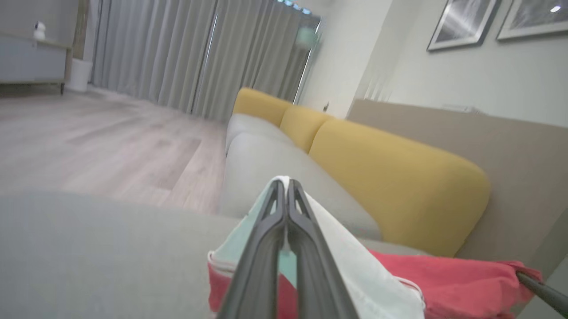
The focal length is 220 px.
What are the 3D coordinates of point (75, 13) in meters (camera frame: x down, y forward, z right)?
(-1.736, 2.232, -2.323)

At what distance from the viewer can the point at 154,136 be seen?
1.906m

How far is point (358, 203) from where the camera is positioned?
3.251 ft

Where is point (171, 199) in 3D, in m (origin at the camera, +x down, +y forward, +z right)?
(0.160, 1.124, -0.593)

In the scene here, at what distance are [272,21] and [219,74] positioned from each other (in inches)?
45.59

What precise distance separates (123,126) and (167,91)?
5.503 feet

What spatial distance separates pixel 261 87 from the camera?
3.602 meters

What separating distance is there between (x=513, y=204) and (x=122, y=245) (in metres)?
1.144

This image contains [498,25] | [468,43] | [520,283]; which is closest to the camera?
[520,283]

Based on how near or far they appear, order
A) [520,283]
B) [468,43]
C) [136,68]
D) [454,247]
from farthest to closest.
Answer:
[136,68]
[468,43]
[454,247]
[520,283]

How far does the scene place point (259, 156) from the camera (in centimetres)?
111.2

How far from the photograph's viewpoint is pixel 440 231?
763mm

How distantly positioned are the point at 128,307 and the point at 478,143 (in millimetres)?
1242

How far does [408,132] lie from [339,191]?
65.9cm

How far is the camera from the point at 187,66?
3266 millimetres

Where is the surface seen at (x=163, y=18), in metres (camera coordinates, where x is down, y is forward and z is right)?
(-2.151, 2.985, -1.715)

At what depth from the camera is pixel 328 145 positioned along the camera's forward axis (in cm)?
150.6

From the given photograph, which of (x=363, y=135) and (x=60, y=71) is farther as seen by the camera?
(x=60, y=71)

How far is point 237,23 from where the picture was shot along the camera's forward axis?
10.574 ft

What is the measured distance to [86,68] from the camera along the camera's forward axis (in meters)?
2.389

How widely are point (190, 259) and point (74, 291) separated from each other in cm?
13.9

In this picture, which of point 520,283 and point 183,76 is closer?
point 520,283

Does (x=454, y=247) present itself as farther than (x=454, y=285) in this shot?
Yes
